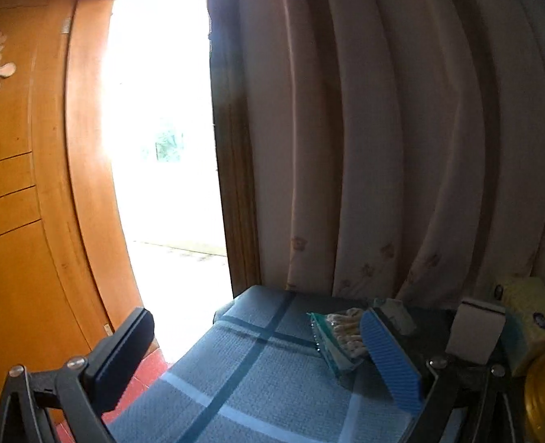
camera depth of the spot at <445, 252> (inches): 10.8
3D dist the spot at <278, 136> to the spot at <445, 252> (inches): 10.4
the spot at <314, 413> z-depth (inches): 6.0
the spot at <202, 229> distance from lens (inches): 89.0
depth reading for the spot at <259, 160> (inches): 14.4
